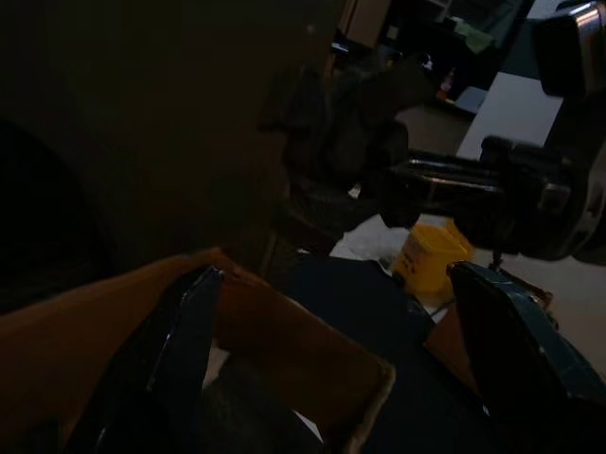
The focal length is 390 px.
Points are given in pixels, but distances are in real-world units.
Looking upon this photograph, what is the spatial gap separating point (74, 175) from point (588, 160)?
54.9cm

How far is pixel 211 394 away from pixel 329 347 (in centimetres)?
19.8

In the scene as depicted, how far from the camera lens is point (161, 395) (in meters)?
0.068

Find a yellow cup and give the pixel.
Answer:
[431,254]

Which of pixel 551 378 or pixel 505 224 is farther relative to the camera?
pixel 505 224

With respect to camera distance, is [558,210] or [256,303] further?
[256,303]

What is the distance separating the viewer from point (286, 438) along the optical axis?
1.133 feet

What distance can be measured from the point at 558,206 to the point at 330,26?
1.480ft

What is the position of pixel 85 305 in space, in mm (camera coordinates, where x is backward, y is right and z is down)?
(-385, -220, 80)

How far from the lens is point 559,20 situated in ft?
0.524

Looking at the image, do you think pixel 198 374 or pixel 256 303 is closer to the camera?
pixel 198 374

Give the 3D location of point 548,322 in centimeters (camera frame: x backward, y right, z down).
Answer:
(-7.7, 4.9, 1.9)

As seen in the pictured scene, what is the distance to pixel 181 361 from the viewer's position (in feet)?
0.248

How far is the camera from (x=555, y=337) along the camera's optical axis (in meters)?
0.073

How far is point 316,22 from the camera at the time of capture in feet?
1.709

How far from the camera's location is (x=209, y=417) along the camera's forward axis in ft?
1.074

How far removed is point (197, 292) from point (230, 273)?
1.553ft

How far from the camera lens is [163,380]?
0.223ft
